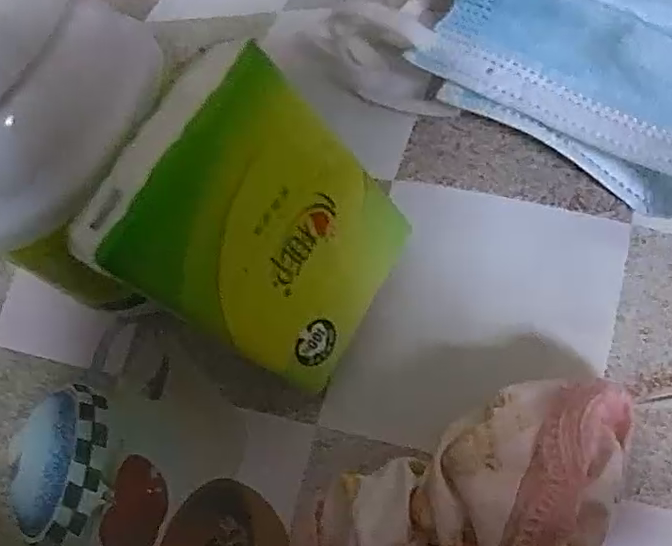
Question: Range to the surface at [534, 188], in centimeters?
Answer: 15.2 cm

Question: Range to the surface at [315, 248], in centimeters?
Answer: 12.5 cm

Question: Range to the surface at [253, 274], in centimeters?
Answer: 11.6 cm

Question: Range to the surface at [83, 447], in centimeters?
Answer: 16.0 cm

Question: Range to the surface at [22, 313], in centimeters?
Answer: 18.7 cm

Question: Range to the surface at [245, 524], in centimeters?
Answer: 13.8 cm

